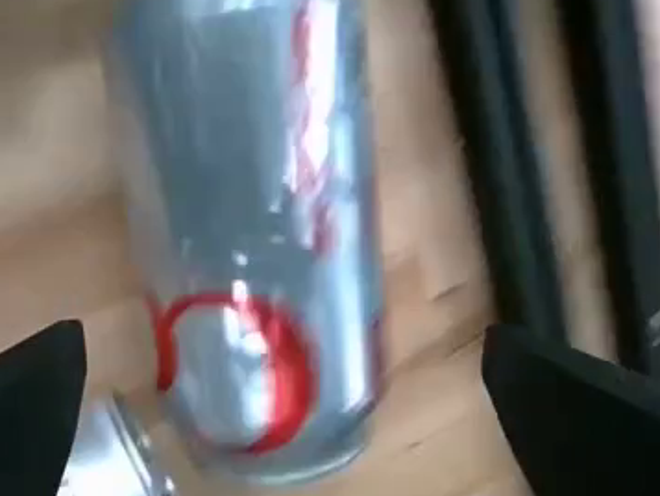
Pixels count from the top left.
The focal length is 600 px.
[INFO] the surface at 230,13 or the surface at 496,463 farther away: the surface at 496,463
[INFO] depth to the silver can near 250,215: 6 in
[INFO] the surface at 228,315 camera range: 6 in
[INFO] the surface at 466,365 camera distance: 10 in
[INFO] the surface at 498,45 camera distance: 9 in
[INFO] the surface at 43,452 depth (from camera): 3 in
